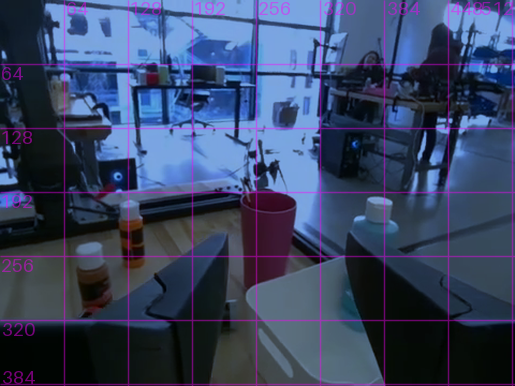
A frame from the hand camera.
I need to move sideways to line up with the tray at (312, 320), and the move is 5.1 centimetres to the right.
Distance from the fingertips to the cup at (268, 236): 34.6 centimetres.
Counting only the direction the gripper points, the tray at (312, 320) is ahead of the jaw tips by 24.7 centimetres.
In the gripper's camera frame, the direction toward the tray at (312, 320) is down.
